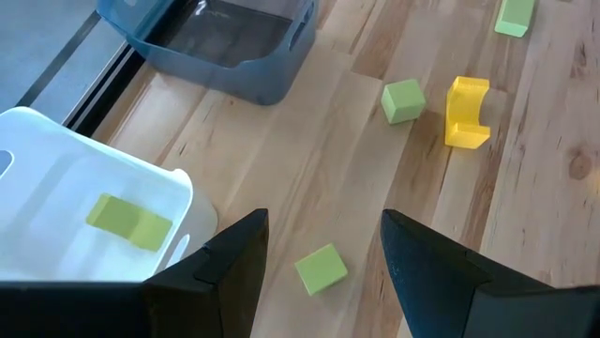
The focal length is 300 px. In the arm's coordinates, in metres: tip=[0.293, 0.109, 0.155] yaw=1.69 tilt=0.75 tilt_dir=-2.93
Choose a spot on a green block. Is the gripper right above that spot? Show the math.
Green block: at (130, 222)
Where the gripper would land: (333, 266)
Error right in the image ≈ -0.183 m
Error up in the image ≈ 0.039 m
Image right, in the arm's axes = (cos(yaw), sin(yaw)) = (cos(1.69), sin(1.69)) = (-0.119, 0.993)
Image up, in the arm's axes = (-sin(yaw), cos(yaw)) = (-0.993, -0.119)
Move = error right · image right + error up · image up = -0.183 · (-0.119, 0.993) + 0.039 · (-0.993, -0.119) = (-0.017, -0.186) m
Target = tip + move = (0.293, 0.109) + (-0.017, -0.186) = (0.276, -0.077) m
Length of the move = √((-0.017)² + (-0.186)²) = 0.187 m
Lined up (within 0.02 m)? 0.187 ≥ 0.02, so no
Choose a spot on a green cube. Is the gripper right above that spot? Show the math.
Green cube: at (320, 268)
Where the gripper would land: (333, 266)
Error right in the image ≈ -0.010 m
Error up in the image ≈ -0.002 m
Image right, in the arm's axes = (cos(yaw), sin(yaw)) = (cos(1.69), sin(1.69)) = (-0.119, 0.993)
Image up, in the arm's axes = (-sin(yaw), cos(yaw)) = (-0.993, -0.119)
Move = error right · image right + error up · image up = -0.010 · (-0.119, 0.993) + (-0.002) · (-0.993, -0.119) = (0.003, -0.010) m
Target = tip + move = (0.293, 0.109) + (0.003, -0.010) = (0.296, 0.099) m
Length of the move = √(0.003² + (-0.010)²) = 0.010 m
Lined up (within 0.02 m)? 0.010 < 0.02, so yes
